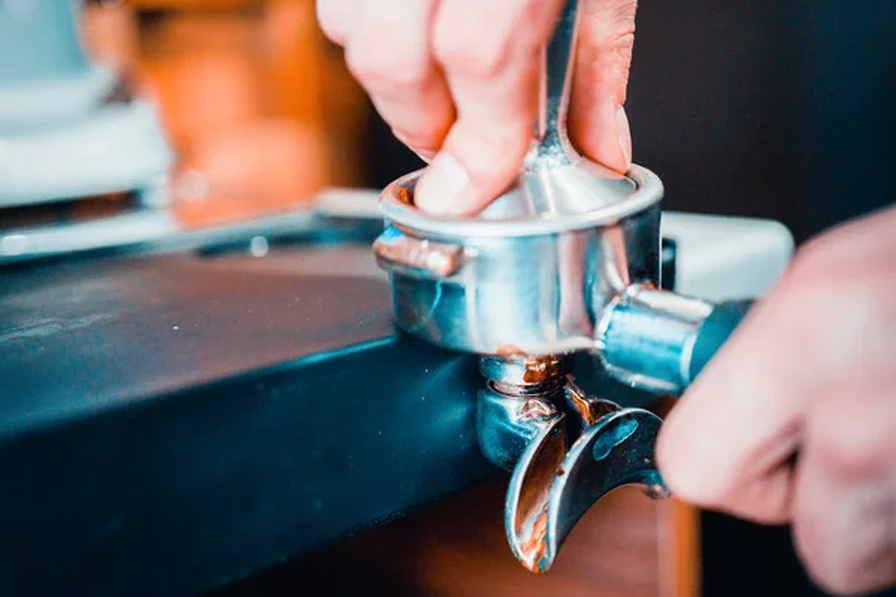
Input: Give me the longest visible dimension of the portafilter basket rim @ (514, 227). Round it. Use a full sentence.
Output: Lengthwise, the portafilter basket rim @ (514, 227) comes in at around 7 centimetres.
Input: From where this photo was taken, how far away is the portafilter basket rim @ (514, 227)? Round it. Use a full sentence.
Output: The camera is separated from the portafilter basket rim @ (514, 227) by 33 centimetres.
